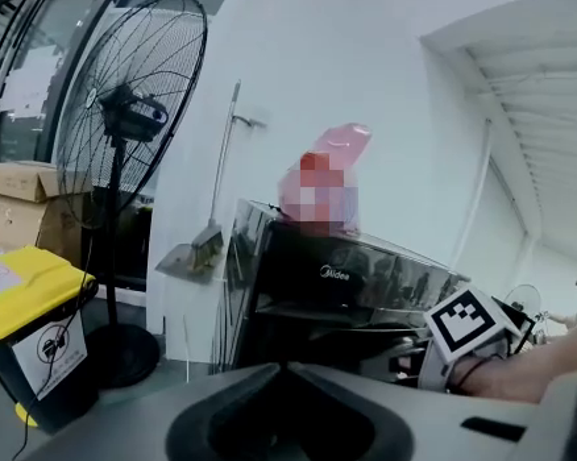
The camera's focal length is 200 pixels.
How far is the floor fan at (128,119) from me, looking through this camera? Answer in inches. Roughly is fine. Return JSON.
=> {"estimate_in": 20}
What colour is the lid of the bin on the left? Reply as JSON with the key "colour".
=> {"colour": "yellow"}
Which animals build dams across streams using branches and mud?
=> Beavers
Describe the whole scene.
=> A glossy black Midea appliance stands in front of a white wall, with a pinkish plastic bag on top of it. To the left are a large fan on a stand, cardboard boxes, a bin and a long-handled dustpan and brush by the wall. On the right, a person's arm is next to a cube with a black and white marker on it.
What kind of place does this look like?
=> An indoor workspace with white walls
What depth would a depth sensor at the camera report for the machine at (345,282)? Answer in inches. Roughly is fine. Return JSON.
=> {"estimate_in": 11}
